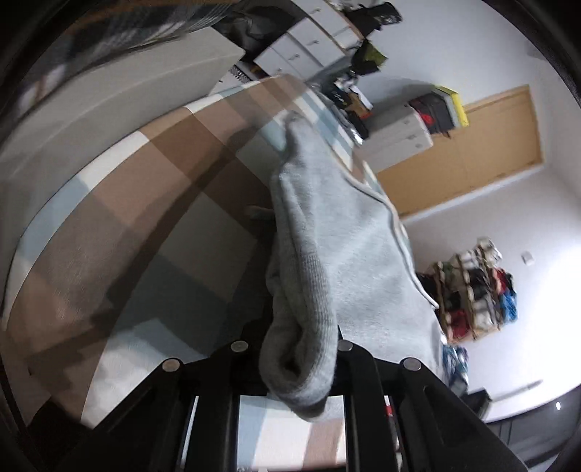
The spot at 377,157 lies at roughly 130.7 centimetres from the camera.
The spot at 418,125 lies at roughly 105.6 centimetres from the camera.
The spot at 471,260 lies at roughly 121.4 centimetres from the camera.
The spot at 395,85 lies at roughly 122.3 centimetres from the camera.
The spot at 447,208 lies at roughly 183.4 centimetres from the camera.
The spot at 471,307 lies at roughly 107.0 centimetres from the camera.
